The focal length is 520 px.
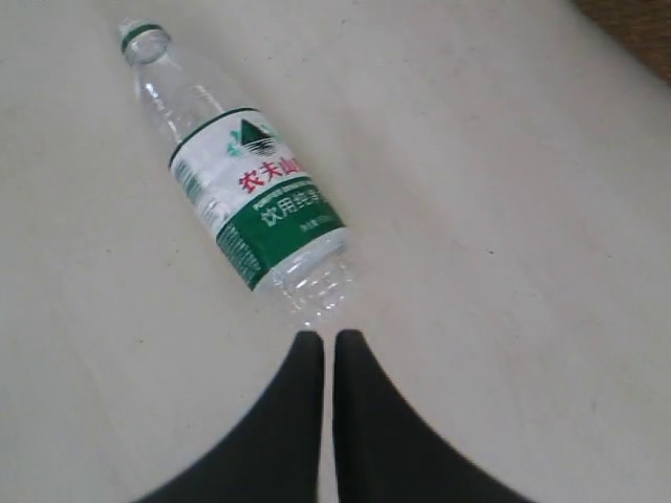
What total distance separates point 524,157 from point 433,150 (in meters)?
0.057

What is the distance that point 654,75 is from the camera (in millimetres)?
337

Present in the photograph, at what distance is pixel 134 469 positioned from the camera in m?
0.308

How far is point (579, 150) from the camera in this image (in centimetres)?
33.0

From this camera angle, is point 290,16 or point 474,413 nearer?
point 474,413

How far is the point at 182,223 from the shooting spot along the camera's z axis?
34.1 cm

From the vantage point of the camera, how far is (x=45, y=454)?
315mm

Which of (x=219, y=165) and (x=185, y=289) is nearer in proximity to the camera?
(x=219, y=165)

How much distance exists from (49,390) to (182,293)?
0.100m

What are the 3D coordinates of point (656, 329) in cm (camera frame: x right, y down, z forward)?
(18.7, 5.8, 30.2)

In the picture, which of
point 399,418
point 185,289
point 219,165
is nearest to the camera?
point 399,418

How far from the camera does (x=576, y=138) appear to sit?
1.089 feet

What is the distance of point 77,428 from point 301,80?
264 millimetres

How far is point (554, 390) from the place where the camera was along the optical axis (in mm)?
299

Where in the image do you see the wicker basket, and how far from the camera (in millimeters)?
(629, 22), 319 millimeters

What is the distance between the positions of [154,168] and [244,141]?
98 mm

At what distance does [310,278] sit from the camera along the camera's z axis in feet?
0.893

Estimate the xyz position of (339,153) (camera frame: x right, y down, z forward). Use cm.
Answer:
(0.4, -5.0, 34.3)
